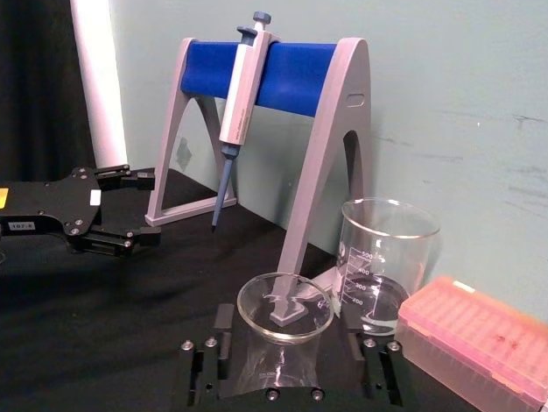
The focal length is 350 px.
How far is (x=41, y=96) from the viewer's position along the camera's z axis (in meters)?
0.843

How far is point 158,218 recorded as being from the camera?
0.543 meters

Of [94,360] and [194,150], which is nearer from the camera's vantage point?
[94,360]

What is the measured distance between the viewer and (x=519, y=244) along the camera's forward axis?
0.319 m

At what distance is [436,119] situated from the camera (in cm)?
35.2

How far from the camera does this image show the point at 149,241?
0.312 m

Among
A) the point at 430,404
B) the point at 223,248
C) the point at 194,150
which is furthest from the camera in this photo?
the point at 194,150

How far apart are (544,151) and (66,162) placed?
1.029 meters

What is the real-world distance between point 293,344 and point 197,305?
258 millimetres

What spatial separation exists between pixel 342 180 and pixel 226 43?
227mm

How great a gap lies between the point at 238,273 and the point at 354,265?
163 mm

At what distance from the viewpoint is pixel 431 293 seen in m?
0.335

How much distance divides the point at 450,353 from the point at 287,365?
0.699 ft

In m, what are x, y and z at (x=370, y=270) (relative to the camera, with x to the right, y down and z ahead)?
(0.092, 0.061, 0.326)

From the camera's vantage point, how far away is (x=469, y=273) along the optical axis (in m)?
0.359

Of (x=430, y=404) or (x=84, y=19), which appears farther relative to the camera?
(x=84, y=19)

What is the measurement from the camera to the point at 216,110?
1.830 feet

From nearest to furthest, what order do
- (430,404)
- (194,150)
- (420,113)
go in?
(430,404) → (420,113) → (194,150)

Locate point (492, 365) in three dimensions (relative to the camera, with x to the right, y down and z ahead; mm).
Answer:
(170, 124, 265)

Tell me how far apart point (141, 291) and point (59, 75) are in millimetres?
741

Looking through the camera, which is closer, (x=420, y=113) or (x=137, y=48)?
(x=420, y=113)

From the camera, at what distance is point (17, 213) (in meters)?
0.280

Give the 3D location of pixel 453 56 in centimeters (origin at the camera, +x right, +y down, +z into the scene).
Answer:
(17.0, -14.2, 32.6)
